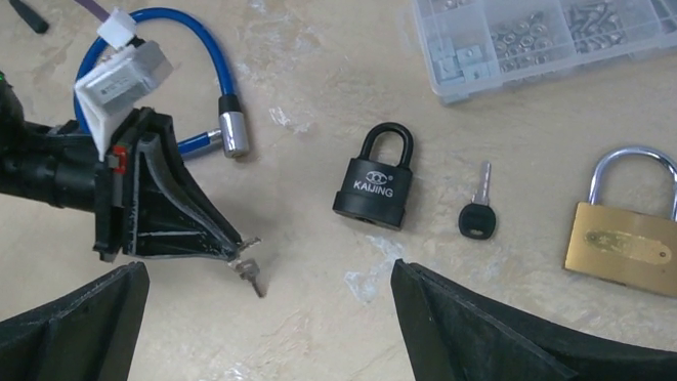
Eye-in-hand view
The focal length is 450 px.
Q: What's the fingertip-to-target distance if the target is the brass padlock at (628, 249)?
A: About 287 mm
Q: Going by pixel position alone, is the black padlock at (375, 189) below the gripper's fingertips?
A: No
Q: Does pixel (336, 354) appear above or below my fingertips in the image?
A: Below
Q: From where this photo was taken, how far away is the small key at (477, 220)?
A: About 346 mm
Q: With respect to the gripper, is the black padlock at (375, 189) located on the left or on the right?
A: Right
